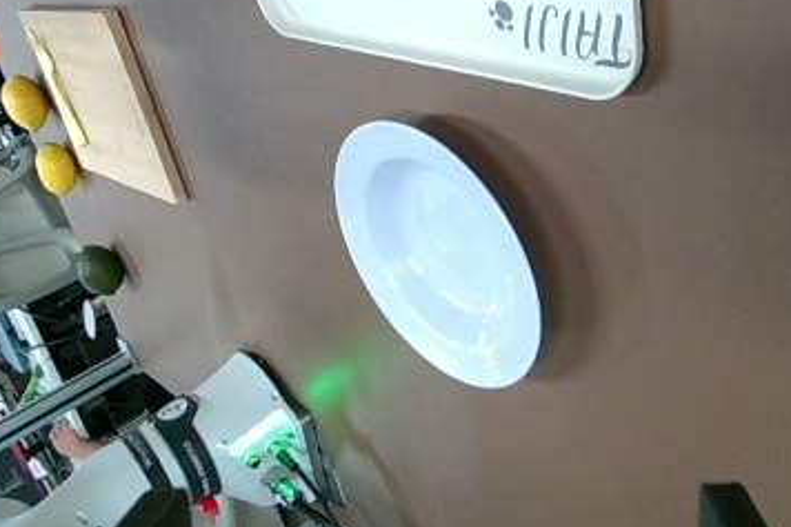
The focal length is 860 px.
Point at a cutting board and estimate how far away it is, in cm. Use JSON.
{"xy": [87, 41], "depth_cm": 102.1}
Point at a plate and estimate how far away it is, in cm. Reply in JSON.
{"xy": [434, 245], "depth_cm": 67.9}
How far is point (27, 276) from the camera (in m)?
2.21
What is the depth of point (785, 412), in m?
0.50
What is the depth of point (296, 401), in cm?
107.1
